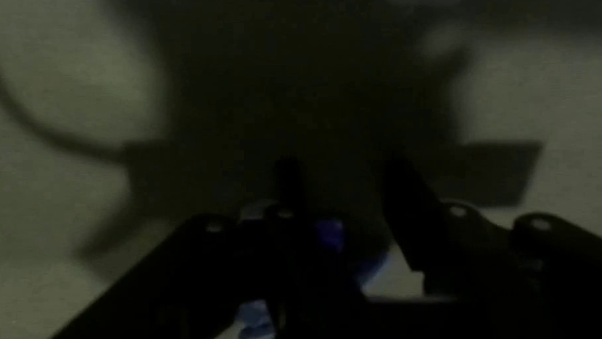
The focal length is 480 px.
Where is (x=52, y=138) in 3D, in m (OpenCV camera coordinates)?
(-0.084, -0.010, 0.156)

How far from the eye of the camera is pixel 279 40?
0.469ft

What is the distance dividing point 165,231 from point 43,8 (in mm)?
90

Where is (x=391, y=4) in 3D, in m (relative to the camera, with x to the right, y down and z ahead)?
(0.026, -0.047, 0.140)

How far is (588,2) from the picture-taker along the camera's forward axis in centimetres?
14.5

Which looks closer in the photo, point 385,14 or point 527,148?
point 385,14

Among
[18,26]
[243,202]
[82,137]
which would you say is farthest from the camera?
[243,202]

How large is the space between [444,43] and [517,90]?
3.1 cm

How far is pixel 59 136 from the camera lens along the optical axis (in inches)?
6.13

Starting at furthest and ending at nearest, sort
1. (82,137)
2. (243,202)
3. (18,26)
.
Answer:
(243,202), (82,137), (18,26)

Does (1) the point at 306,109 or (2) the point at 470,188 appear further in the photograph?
(2) the point at 470,188

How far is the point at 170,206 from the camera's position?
0.577 feet

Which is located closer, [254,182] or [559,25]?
[559,25]

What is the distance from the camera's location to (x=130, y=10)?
5.27 inches

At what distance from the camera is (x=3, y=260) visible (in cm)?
18.6

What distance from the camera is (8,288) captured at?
0.195 meters

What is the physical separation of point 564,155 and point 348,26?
91 millimetres

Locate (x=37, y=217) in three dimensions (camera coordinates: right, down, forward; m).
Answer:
(-0.099, 0.018, 0.175)

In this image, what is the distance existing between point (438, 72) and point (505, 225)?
7.4cm

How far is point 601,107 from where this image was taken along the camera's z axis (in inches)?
6.52

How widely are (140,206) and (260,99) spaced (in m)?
0.063

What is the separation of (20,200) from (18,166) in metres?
0.015

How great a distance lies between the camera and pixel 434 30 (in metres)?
0.145
